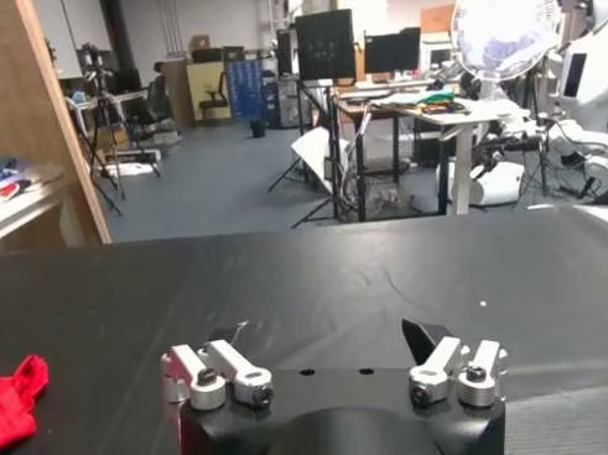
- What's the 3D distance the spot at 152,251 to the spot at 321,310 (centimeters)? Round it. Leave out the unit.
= 32
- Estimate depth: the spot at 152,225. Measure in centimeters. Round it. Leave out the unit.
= 305
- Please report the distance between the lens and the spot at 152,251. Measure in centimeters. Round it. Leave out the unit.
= 64
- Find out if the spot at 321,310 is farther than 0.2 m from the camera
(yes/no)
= Yes
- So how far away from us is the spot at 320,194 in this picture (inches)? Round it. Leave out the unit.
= 129
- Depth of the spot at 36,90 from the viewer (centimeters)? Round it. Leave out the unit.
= 136
